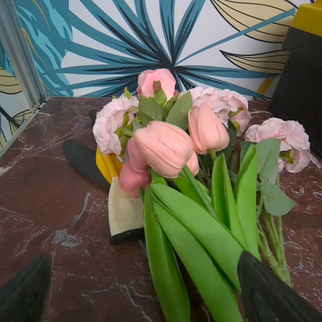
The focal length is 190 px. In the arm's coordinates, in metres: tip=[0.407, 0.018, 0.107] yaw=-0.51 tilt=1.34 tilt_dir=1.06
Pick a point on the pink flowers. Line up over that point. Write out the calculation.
Pink flowers: at (162, 151)
Going straight down, the gripper lands at: (141, 310)
Gap right in the picture ≈ 0.014 m
Gap up in the picture ≈ 0.065 m
Picture right, in the arm's axes = (cos(yaw), sin(yaw)) = (cos(-0.51), sin(-0.51)) = (0.873, -0.488)
Picture up, in the arm's axes = (-sin(yaw), cos(yaw)) = (0.488, 0.873)
Move = gap right * picture right + gap up * picture up = 0.014 * (0.873, -0.488) + 0.065 * (0.488, 0.873) = (0.044, 0.050) m
Target = tip + move = (0.407, 0.018) + (0.044, 0.050) = (0.451, 0.068) m
Distance to move = sqrt(0.044^2 + 0.050^2) = 0.067 m
Lined up before moving (within 0.02 m)? 0.067 >= 0.02, so no
